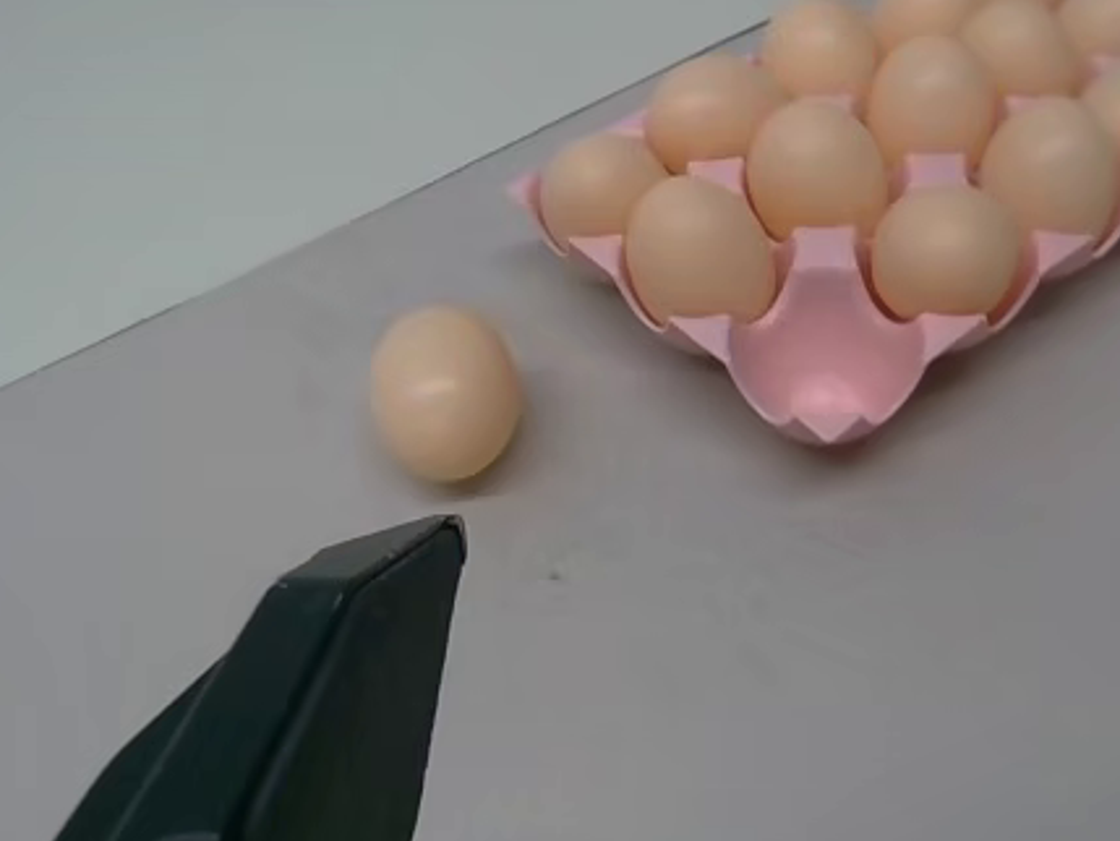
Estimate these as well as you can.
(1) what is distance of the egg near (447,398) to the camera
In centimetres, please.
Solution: Approximately 24.7 centimetres
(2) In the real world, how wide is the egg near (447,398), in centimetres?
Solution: Approximately 3.6 centimetres
